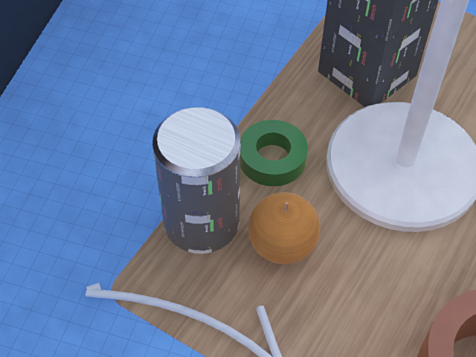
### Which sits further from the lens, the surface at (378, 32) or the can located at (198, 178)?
surface at (378, 32)

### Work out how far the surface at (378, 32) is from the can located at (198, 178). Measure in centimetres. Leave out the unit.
22.6

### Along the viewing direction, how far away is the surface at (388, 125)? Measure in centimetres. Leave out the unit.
71.2

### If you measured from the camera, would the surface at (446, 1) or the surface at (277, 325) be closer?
surface at (446, 1)

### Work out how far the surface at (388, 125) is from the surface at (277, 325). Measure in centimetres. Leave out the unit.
22.5

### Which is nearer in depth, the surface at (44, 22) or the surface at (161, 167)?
surface at (161, 167)

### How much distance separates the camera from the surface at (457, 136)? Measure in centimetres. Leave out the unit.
70.5

